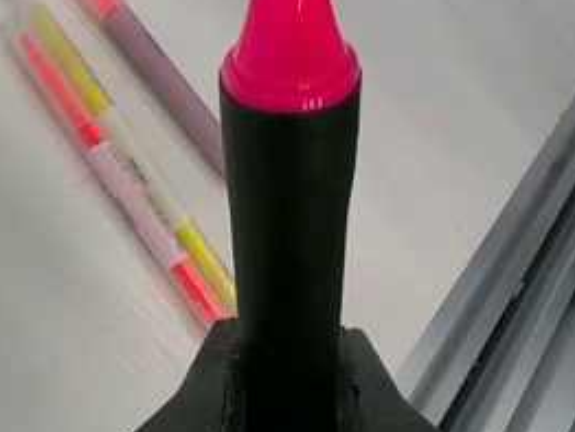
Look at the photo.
What's the camera's distance to pixel 440,424? Tell me briefly.

Pixel 440,424 sits about 0.340 m away.

Compared with pixel 361,244, is pixel 77,112 closer to the camera? Answer yes or no.

yes

How far apart, point to point, are pixel 440,424 and pixel 494,36? Tell me briefly.

About 0.221 m, straight-line.

Compute the depth of pixel 494,36 in camera coordinates. Tell me briefly.

Depth: 0.458 m.

I'm trying to figure out if pixel 192,55 or pixel 292,104 is closer to the camera. Which? Tell me briefly.

It's pixel 292,104.

In this picture, how far from the camera is pixel 323,308? Tell me briefly.

Roughly 0.111 m from the viewpoint.

Between pixel 361,244 and pixel 323,308, what's the distance? Tell me briefly.

0.239 m or so.

Estimate how far pixel 77,112 lies from pixel 292,104 in the physical scene. Tell me briefly.

Roughly 0.215 m in a straight line.

